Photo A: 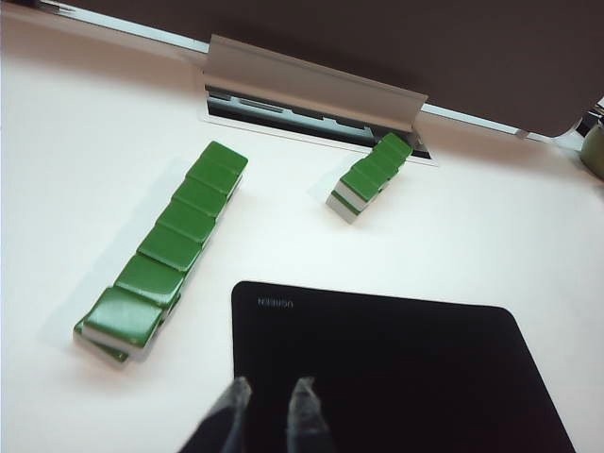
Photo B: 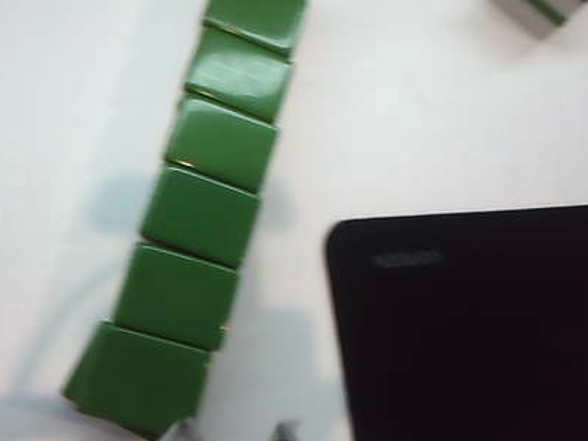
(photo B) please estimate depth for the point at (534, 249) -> 13.8 in
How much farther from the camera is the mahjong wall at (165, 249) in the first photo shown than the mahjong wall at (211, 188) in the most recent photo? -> 3.1 in
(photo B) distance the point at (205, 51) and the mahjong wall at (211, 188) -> 2.5 in
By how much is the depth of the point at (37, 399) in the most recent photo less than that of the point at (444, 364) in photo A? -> 6.8 in
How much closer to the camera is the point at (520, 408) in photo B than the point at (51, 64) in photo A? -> 6.6 in
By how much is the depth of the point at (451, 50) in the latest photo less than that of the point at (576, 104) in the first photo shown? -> 18.9 in
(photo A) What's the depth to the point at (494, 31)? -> 26.7 in
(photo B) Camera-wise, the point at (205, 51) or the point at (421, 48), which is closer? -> the point at (205, 51)
